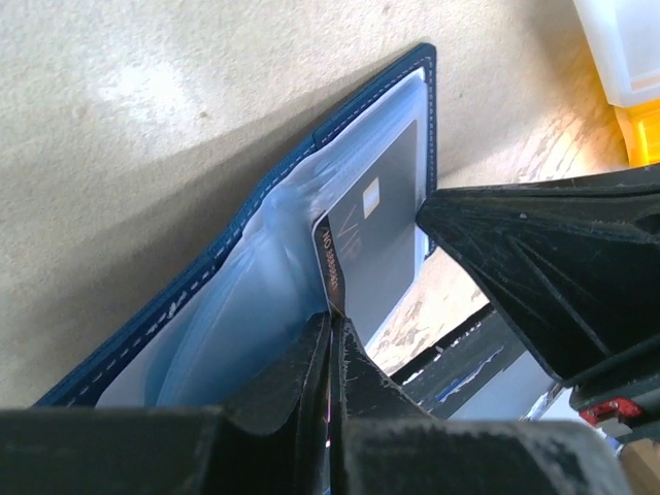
[INFO] distance from camera to the surface at (193, 77) (m): 0.102
[INFO] the surface at (52, 76) depth estimate (m): 0.085
[INFO] measured depth of the surface at (557, 78) (m): 0.212
